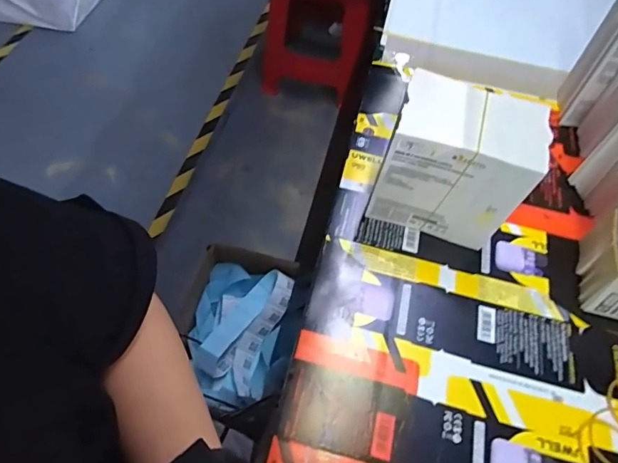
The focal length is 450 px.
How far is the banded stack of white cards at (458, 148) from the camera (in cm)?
39.0
